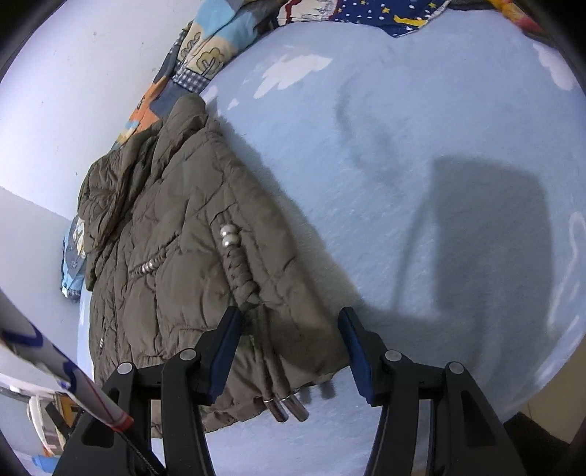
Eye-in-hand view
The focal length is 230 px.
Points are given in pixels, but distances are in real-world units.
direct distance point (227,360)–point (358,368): 0.055 m
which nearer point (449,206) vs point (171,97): point (449,206)
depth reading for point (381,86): 0.158 m
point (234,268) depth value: 0.134 m
